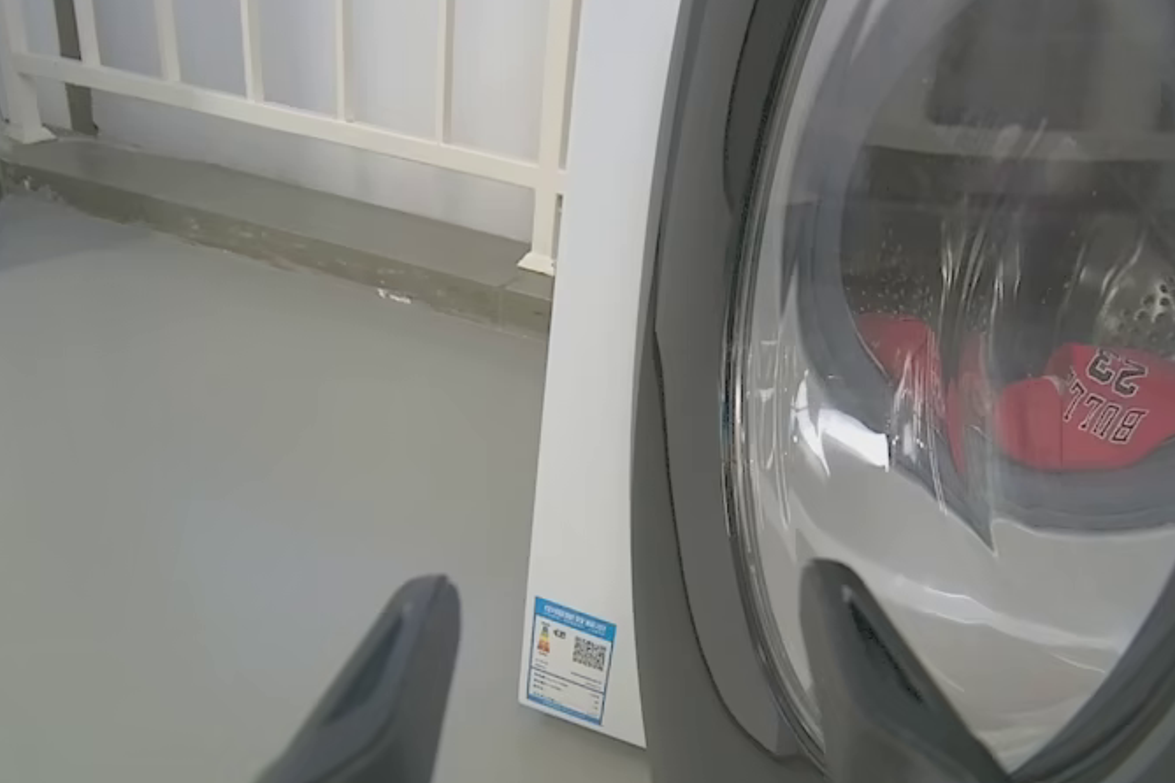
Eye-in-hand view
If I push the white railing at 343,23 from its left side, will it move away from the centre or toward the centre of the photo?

toward the centre

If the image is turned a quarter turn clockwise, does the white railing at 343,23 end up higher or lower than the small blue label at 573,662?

higher

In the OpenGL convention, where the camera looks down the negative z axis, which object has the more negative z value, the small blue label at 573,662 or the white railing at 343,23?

the white railing

